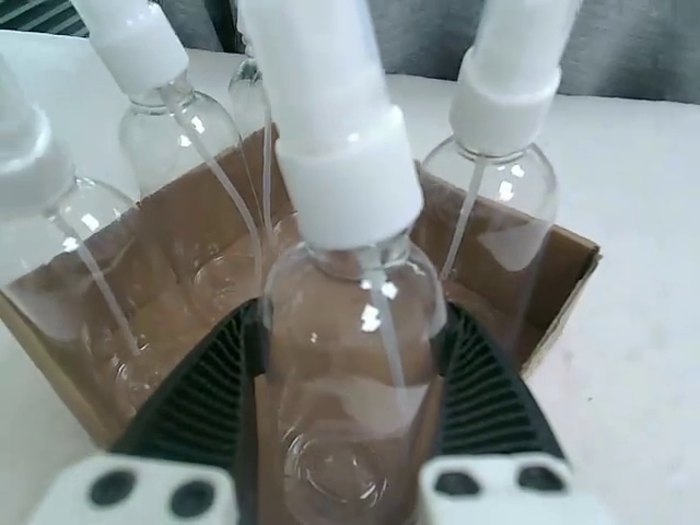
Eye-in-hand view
### Given the point at (184, 382) and the point at (219, 482), return the one farther from the camera.
point at (184, 382)

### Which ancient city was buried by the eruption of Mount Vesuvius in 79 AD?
Pompeii

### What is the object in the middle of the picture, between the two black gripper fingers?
It is a clear spray bottle with a white top.

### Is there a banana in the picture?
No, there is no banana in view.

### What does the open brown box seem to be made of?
It seems to be made of cardboard.

